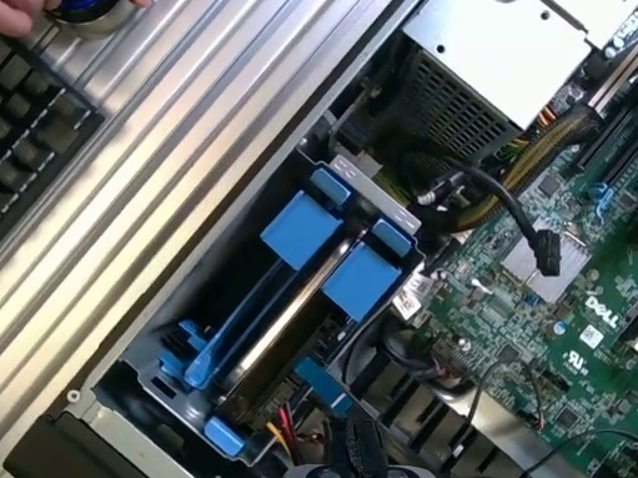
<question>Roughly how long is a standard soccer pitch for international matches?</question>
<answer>It is about 100 to 110 metres long.</answer>
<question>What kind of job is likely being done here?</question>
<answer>Taking apart or servicing a desktop computer.</answer>
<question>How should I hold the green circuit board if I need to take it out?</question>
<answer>By its edges, with the power off.</answer>
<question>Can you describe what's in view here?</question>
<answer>An open computer case shows a green Dell circuit board, a metal box with a vented side, and a drive bay with bright blue plastic parts. Several cables run between the parts. A ridged silvery surface lies beside the case, with part of a black keyboard-like object and some fingers at the upper left.</answer>
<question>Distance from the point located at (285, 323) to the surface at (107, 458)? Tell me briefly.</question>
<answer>Roughly 84 mm.</answer>
